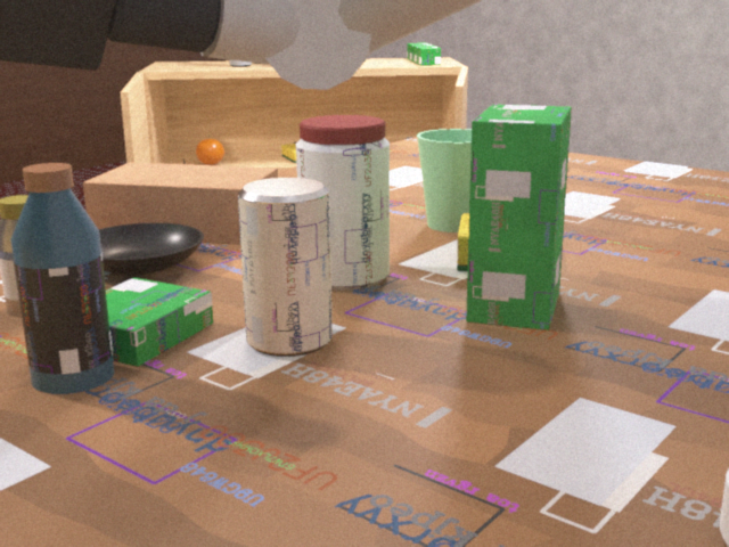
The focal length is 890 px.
- distance from camera to pixel (505, 296): 70 cm.
- spatial distance the can at (286, 266) to the jar at (353, 193): 15 cm.
- measured depth of pixel (123, 288): 72 cm.
- the box at (517, 214) distance from viewpoint: 68 cm.
